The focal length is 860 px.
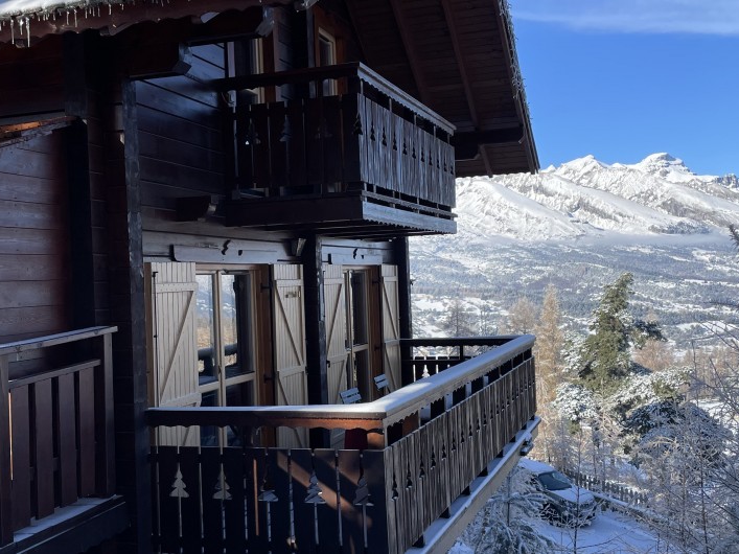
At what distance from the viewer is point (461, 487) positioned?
24.2 ft

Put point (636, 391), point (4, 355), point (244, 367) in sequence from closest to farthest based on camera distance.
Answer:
point (4, 355) → point (244, 367) → point (636, 391)

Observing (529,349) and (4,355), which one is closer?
(4,355)

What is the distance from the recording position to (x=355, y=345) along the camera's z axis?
38.3ft

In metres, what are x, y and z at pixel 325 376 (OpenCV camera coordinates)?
(-0.50, 1.13, 9.70)

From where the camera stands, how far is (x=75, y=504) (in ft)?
18.1

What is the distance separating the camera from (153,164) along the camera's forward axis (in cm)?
672

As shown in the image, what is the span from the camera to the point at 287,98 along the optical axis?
9580 mm

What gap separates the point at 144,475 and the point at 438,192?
543 cm

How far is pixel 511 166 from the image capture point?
13.6 metres

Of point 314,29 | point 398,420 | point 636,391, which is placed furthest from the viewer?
point 636,391

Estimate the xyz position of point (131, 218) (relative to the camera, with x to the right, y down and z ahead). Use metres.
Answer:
(-1.68, -0.41, 6.02)

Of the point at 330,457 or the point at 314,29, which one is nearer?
the point at 330,457

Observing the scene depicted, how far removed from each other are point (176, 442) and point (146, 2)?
3466 millimetres

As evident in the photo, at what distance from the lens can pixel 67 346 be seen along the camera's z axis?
584cm

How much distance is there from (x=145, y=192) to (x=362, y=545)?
3.09m

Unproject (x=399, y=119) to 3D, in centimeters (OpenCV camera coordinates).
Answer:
(30, -155, 847)

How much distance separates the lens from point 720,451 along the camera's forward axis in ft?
69.7

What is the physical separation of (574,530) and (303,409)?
23.9 m

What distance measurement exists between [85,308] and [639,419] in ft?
119

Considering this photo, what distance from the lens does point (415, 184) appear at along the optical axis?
9228 millimetres

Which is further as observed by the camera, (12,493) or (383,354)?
(383,354)

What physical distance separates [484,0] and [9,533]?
7.87 m
